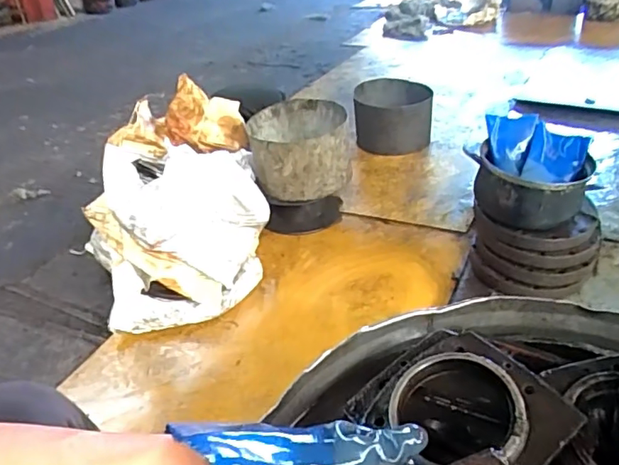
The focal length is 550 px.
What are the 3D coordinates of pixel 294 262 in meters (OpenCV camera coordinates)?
(-0.039, 0.079, 1.458)

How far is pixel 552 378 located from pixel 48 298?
4.202 ft

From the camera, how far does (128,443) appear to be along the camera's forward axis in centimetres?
37.9

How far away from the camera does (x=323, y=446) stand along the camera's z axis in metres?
0.418

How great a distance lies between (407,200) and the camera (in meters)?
1.641

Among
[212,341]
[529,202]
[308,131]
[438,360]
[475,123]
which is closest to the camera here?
[438,360]

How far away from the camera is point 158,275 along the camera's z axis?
4.422ft

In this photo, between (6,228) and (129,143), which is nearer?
(129,143)

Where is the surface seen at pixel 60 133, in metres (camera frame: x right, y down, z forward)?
(-1.069, -0.426, 2.344)

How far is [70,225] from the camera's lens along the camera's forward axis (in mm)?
1728

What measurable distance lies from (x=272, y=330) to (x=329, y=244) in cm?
34.7

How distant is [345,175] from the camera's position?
61.44 inches

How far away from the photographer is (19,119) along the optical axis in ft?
8.167

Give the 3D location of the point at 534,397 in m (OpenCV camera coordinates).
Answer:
(0.201, 0.148, 0.488)

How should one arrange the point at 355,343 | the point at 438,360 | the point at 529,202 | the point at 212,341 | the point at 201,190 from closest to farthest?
the point at 438,360 < the point at 355,343 < the point at 529,202 < the point at 212,341 < the point at 201,190

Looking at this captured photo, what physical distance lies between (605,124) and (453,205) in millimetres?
761

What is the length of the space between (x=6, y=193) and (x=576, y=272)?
1845mm

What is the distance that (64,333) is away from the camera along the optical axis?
1.303 meters

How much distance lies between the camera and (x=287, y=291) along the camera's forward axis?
136.9 cm

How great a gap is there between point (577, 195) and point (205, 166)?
90.6 cm

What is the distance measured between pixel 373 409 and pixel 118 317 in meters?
0.902

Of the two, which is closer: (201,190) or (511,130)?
(511,130)

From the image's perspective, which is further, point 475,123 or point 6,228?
point 475,123
